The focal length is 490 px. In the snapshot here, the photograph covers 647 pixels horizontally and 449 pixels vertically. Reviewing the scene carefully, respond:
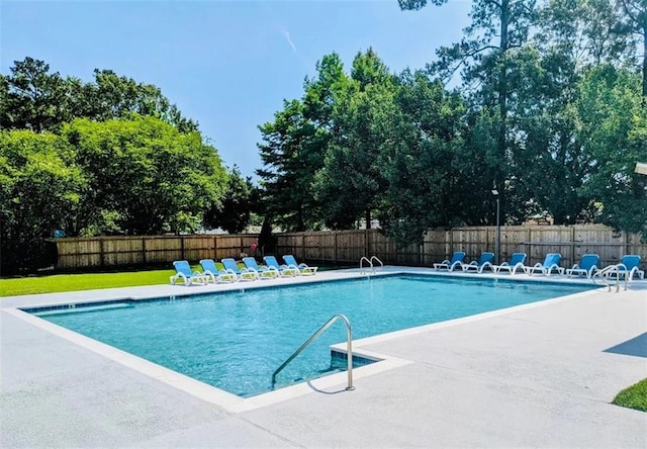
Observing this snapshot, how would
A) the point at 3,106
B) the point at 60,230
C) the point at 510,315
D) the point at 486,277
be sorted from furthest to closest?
the point at 3,106
the point at 60,230
the point at 486,277
the point at 510,315

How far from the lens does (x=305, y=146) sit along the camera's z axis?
2938 cm

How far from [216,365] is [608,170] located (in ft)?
46.4

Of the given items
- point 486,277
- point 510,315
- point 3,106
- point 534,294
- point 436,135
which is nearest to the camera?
point 510,315

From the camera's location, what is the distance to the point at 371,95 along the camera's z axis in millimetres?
24859

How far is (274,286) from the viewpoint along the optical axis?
625 inches

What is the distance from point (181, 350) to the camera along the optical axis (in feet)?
28.0

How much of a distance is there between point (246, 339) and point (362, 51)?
2921 centimetres

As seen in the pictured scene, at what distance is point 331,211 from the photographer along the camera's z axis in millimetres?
25438

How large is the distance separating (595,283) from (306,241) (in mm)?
16377

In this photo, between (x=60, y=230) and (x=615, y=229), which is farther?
(x=60, y=230)

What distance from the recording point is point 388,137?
22469 millimetres

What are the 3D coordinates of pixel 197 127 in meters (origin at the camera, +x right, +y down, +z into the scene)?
(-10.06, -7.72, 39.38)

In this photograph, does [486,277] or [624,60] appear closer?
[486,277]

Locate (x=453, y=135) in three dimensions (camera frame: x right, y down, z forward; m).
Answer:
(5.56, -3.83, 21.09)

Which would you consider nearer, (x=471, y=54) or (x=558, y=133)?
(x=558, y=133)

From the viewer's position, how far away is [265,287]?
15812mm

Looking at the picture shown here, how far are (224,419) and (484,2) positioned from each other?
24.2 metres

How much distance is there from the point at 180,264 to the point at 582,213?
15674 mm

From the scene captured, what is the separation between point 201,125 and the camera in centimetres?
3978

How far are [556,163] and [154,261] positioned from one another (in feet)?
64.5

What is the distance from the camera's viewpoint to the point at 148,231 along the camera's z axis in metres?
27.5

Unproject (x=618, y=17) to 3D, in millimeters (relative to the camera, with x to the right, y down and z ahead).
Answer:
(13757, -9651, 23000)
